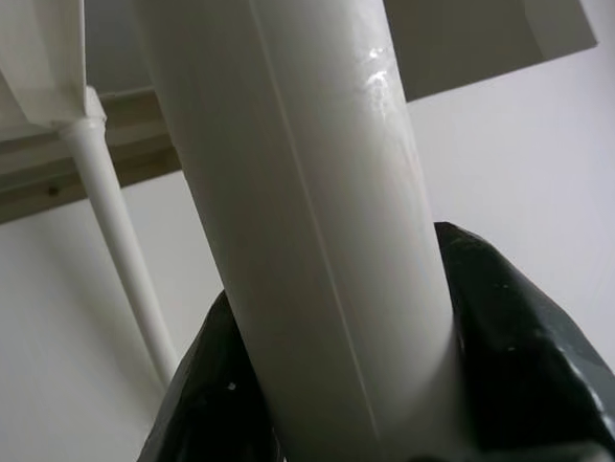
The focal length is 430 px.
Estimate how far pixel (243, 298) lies from pixel (376, 336) in the physical scene.
Answer: 0.8 inches
Estimate how far pixel (364, 16) lies from pixel (473, 286) in the physical scene.
Answer: 1.6 inches
Estimate how far pixel (362, 209) lies from pixel (372, 117) in the physical scene.
Answer: 0.5 inches
Depth estimate for pixel (461, 313), please.
Answer: 2.4 inches
What depth does the camera see pixel (364, 16) at?
Answer: 2.2 inches
Find the depth of pixel (372, 117).
Answer: 2.2 inches
